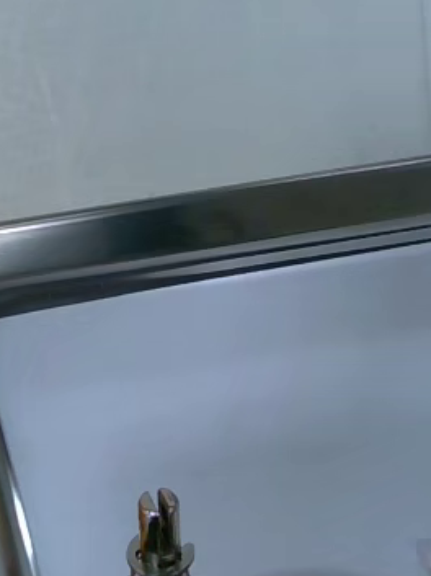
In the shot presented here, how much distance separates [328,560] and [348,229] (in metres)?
0.104

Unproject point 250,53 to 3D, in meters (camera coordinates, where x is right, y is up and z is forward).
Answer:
(0.008, 0.058, 0.162)

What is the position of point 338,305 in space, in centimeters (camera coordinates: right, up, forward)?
(3.2, -0.5, 17.3)

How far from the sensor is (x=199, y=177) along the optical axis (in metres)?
0.165

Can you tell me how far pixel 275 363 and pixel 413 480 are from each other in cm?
5.5

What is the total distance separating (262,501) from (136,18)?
132mm

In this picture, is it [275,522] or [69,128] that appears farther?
[275,522]

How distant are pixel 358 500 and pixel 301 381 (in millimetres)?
41

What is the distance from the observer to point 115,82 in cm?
15.9

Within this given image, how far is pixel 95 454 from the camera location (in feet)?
0.562

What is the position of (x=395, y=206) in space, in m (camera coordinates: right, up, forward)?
(0.038, 0.017, 0.140)

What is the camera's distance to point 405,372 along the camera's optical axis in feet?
0.589

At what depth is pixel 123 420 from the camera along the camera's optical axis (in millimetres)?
171

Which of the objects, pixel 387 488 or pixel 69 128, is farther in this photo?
pixel 387 488

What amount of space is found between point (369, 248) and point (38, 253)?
8.6 centimetres

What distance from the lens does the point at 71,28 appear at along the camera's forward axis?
15.6 cm

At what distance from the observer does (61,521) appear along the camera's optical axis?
0.173 m

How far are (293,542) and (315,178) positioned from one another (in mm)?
108

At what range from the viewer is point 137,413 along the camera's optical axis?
0.171 metres

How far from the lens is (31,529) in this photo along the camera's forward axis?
0.172 m
